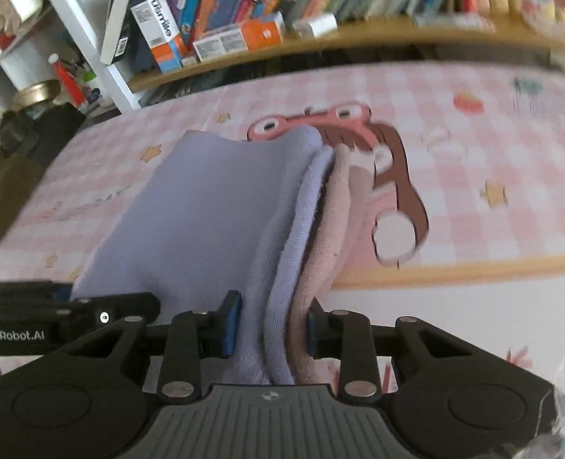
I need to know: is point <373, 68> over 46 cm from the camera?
Nope

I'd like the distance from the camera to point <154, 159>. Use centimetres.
37.8 cm

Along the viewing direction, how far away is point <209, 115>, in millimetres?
407 mm

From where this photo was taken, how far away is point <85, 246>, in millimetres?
313 mm

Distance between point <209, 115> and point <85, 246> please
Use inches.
9.5 in

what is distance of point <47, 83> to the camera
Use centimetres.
55.4 cm

